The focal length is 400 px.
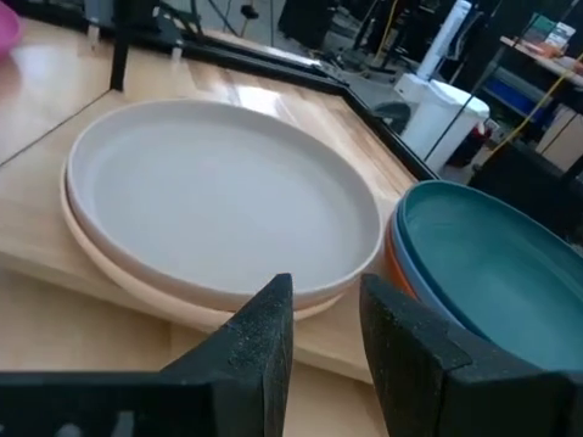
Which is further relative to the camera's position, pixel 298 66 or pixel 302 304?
pixel 298 66

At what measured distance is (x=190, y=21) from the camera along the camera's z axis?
1.945 feet

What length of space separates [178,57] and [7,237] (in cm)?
42.4

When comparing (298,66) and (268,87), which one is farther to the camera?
(298,66)

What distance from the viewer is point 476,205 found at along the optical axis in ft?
1.043

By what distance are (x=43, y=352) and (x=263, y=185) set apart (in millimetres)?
155

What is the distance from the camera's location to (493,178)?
6.558 feet

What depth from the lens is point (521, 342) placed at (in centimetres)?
24.1

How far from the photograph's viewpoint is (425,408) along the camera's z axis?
0.066 meters

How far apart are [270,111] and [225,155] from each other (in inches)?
11.07

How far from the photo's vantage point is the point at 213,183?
0.250 meters

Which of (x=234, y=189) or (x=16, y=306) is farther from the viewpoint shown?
(x=234, y=189)

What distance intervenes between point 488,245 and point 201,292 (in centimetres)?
24.2

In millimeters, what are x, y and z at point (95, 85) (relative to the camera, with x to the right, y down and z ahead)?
(-204, -138, 410)

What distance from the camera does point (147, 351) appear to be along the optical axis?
21.5 cm

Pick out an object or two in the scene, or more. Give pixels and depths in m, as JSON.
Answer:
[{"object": "cream plate", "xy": [222, 199], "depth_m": 0.243}]

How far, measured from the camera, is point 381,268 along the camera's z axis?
10.14 inches

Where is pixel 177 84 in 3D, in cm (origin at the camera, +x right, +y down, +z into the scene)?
(-14.0, -16.4, 48.5)
